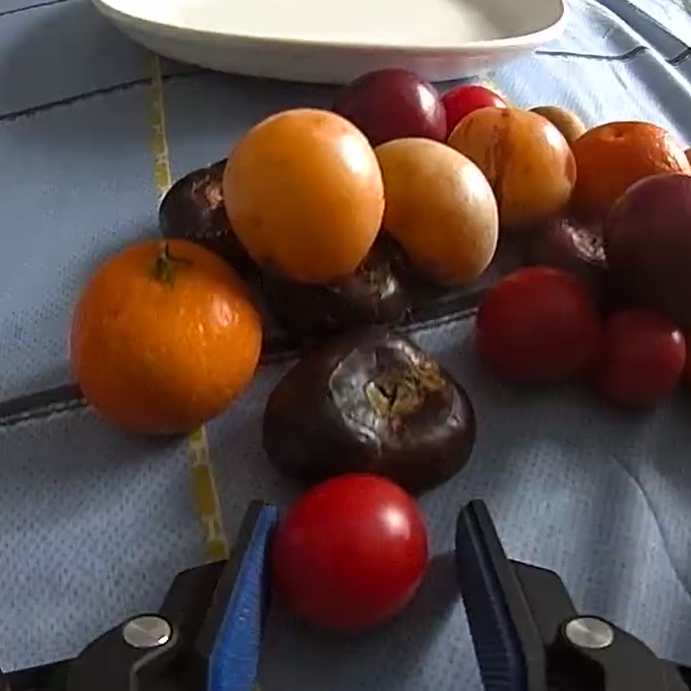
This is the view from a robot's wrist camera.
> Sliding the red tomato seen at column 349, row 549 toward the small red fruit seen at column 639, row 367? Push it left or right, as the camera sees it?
right
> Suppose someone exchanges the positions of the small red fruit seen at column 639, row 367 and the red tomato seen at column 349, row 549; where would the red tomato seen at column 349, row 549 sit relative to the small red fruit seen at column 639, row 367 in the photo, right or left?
right
